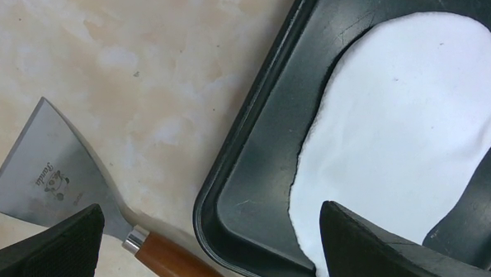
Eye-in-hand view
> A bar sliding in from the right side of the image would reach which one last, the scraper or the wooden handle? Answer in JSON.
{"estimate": "the scraper"}
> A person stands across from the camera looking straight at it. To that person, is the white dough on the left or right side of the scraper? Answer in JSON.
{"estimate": "left"}
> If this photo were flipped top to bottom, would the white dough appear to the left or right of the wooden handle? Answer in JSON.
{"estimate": "right"}
